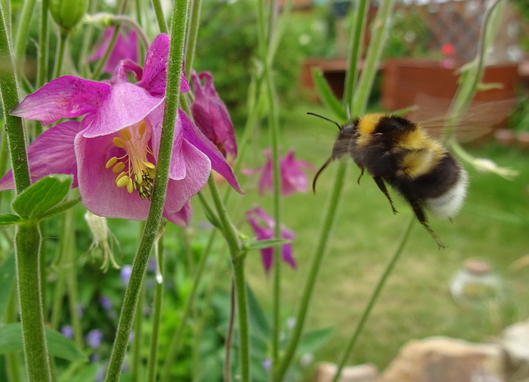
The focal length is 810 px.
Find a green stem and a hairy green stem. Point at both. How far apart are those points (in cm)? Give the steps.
Green stem: at (30, 302), depth ≈ 16.8 cm
Hairy green stem: at (239, 281), depth ≈ 19.5 cm
Gap in the image plane ≈ 4.2 cm
Depth gap = 19.5 - 16.8 = 2.7 cm
Distance = √(gap in the image plane² + depth gap²) = √(4.2² + 2.7²) = 5.0 cm
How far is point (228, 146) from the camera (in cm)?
18.9
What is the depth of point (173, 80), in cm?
15.9
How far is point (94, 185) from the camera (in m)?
0.172
